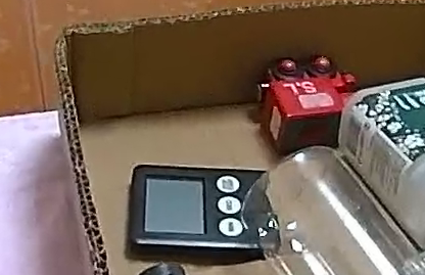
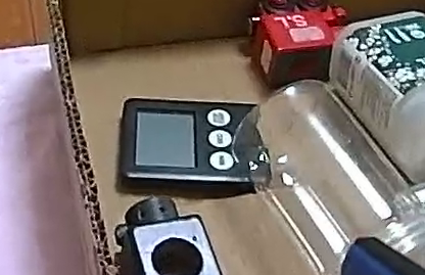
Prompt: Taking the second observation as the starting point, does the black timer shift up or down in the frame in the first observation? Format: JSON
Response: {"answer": "down"}

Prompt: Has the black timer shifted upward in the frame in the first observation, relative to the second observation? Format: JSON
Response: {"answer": "no"}

